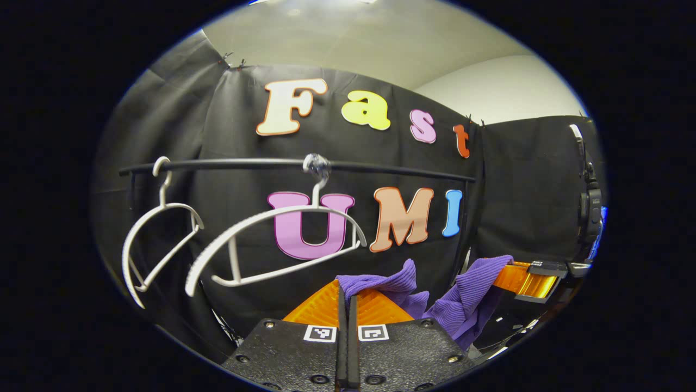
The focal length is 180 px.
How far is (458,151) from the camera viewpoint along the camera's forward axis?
0.794 metres

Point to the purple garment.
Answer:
(457, 305)

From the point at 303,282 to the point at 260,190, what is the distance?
1.322 ft

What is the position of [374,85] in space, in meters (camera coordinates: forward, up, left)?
(0.693, 0.645, -0.138)

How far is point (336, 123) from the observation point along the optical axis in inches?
24.50

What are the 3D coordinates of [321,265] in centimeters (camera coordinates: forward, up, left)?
(58.5, -27.4, 9.2)

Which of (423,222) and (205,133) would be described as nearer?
(205,133)

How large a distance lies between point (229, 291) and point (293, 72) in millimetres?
1094

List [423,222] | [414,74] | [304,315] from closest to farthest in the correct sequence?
[304,315]
[423,222]
[414,74]

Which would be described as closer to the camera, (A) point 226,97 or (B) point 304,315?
(B) point 304,315

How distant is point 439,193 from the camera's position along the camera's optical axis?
74.0cm

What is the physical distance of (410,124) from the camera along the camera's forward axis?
0.723 metres

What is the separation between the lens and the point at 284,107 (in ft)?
1.848

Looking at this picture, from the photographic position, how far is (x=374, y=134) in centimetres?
66.2

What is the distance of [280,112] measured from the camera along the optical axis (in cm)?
56.2

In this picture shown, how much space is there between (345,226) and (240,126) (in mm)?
596

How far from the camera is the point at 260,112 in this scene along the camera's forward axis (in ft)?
1.775

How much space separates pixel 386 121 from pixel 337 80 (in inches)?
13.01
